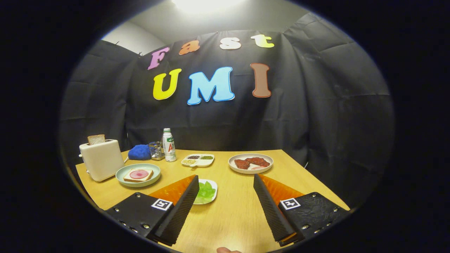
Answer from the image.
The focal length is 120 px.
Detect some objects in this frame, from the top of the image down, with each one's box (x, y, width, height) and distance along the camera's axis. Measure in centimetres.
- colorful letter: [250, 63, 21, 35], 74.3 cm
- colorful letter: [187, 66, 48, 39], 75.4 cm
- colorful letter: [153, 69, 28, 31], 83.8 cm
- white bottle: [162, 128, 14, 34], 55.4 cm
- blue cloth: [128, 144, 23, 16], 52.9 cm
- white plate: [228, 153, 46, 21], 51.3 cm
- white plate: [181, 154, 34, 13], 53.8 cm
- brown meat piece: [245, 157, 25, 10], 50.8 cm
- brown meat piece: [234, 159, 16, 11], 49.0 cm
- pink ham slice: [130, 170, 19, 9], 32.2 cm
- green lettuce: [194, 181, 22, 23], 27.9 cm

